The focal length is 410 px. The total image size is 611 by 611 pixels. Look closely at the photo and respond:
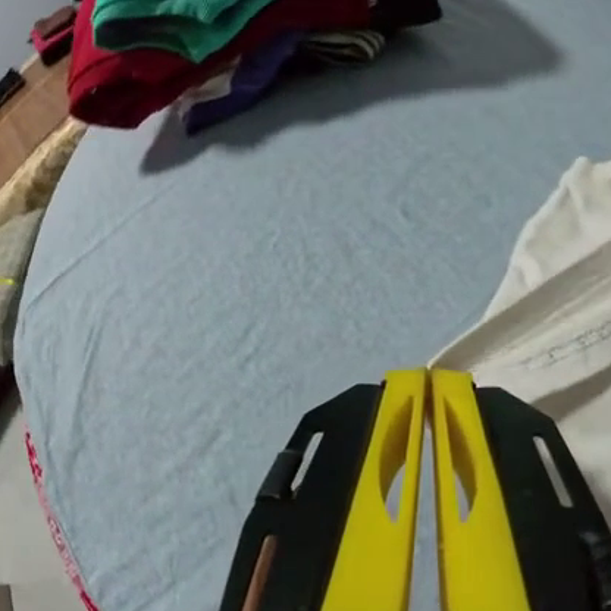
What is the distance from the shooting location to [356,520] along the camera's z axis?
0.236 ft

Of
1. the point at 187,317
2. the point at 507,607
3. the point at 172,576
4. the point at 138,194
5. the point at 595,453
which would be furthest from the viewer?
the point at 138,194

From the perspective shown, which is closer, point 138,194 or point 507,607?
point 507,607

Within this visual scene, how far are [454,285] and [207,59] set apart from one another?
11.62 inches

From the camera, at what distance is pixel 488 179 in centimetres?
26.9

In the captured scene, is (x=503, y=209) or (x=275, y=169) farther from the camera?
(x=275, y=169)

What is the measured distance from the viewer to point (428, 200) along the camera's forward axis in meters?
0.274

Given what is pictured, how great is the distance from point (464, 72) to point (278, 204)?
0.692 feet

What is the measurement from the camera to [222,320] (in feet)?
0.913

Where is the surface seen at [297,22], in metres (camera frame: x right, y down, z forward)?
(-0.021, -0.247, 0.329)

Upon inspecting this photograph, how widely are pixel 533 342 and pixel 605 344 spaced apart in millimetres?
40

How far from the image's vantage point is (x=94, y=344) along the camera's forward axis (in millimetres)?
311

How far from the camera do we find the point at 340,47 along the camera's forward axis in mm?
359

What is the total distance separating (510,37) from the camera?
0.353 meters

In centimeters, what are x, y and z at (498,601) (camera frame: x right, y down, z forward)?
(2.9, 4.8, 5.1)

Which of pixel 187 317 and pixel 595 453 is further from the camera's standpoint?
pixel 187 317

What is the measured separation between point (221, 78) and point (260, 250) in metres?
0.199

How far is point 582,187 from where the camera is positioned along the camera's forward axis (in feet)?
0.772

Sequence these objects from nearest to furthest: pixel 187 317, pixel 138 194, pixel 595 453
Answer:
1. pixel 595 453
2. pixel 187 317
3. pixel 138 194

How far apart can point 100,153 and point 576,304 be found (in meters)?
0.492

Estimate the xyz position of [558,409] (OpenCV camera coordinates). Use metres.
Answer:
(0.124, 0.049, 0.174)

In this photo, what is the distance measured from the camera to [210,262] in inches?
12.08

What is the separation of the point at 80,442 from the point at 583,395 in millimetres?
327
